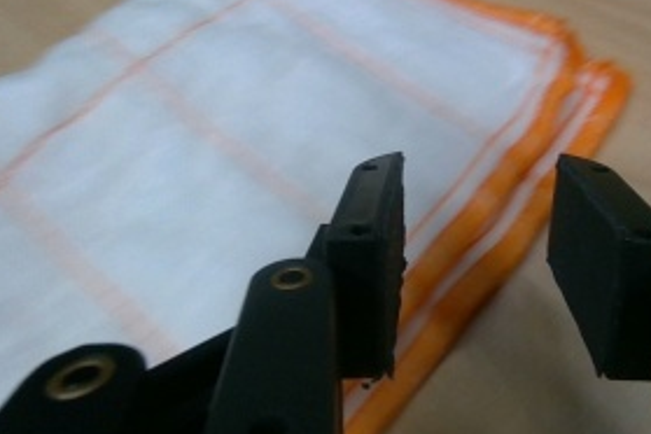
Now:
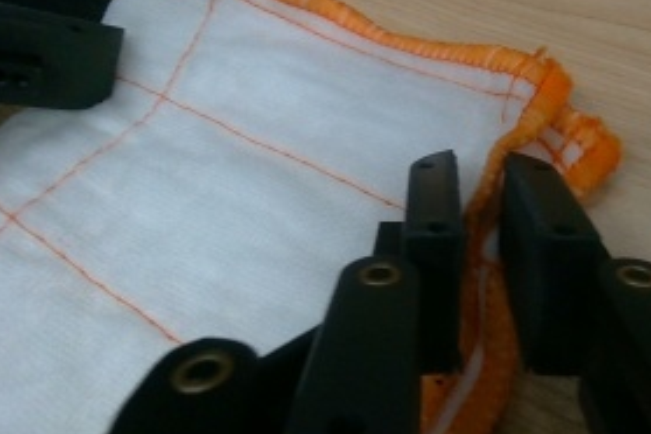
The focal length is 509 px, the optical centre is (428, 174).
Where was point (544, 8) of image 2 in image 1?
out of view
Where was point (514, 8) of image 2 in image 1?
out of view
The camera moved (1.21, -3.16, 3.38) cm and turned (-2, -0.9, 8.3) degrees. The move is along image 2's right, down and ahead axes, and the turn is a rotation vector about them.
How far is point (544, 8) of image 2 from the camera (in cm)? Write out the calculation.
Same point in image 1: out of view, so can't triangulate
Depth by eye ≈ 14.3 cm
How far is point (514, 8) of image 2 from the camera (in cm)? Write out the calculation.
Same point in image 1: out of view, so can't triangulate
Depth by eye ≈ 14.4 cm
